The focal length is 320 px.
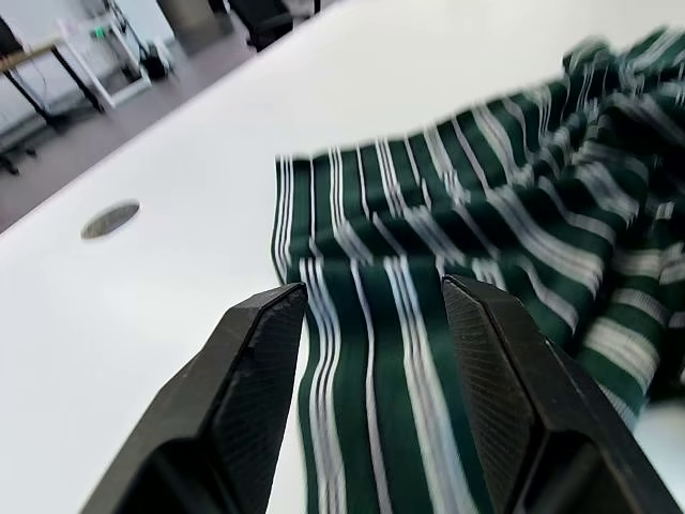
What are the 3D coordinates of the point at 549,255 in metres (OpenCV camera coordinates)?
(0.097, -0.010, 0.162)

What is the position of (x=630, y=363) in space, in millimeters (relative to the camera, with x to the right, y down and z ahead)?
(103, 33, 121)

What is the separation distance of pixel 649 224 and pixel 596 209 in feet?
0.078

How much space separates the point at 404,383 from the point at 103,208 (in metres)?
0.388

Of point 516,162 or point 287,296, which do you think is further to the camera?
point 516,162

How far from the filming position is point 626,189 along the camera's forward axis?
16.9cm

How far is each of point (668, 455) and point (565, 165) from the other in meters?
0.161

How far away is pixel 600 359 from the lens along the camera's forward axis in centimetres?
12.5

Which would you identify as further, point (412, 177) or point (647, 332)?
point (412, 177)

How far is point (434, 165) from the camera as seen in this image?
251mm

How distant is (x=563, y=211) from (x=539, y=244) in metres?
0.024

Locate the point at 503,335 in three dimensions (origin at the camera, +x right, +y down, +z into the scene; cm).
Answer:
(2.9, 1.2, 6.4)

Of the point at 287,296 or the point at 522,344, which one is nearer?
the point at 522,344

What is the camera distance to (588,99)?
0.771 feet

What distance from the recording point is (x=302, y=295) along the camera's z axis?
9.9 centimetres

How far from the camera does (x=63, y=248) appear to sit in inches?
12.55

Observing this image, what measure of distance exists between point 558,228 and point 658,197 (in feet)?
0.179

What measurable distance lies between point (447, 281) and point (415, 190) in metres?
0.158

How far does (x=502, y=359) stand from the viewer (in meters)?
0.061

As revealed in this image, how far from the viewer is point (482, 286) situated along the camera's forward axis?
0.271ft

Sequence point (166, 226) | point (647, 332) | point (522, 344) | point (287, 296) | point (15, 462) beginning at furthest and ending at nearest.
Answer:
point (166, 226) > point (15, 462) > point (647, 332) > point (287, 296) > point (522, 344)

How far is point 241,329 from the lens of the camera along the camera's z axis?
0.223 ft

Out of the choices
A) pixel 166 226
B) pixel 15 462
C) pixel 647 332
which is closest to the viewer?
pixel 647 332
